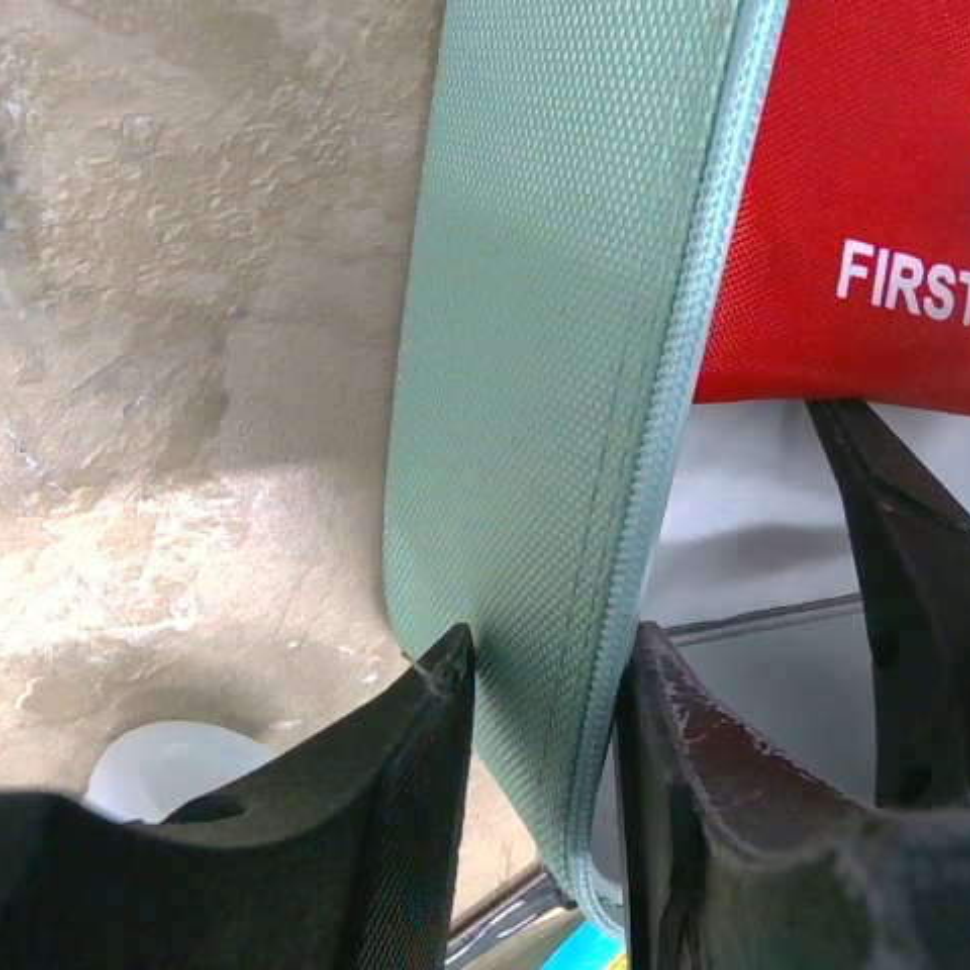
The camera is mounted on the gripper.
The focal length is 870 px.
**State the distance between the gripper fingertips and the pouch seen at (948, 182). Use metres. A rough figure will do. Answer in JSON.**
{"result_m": 0.13}

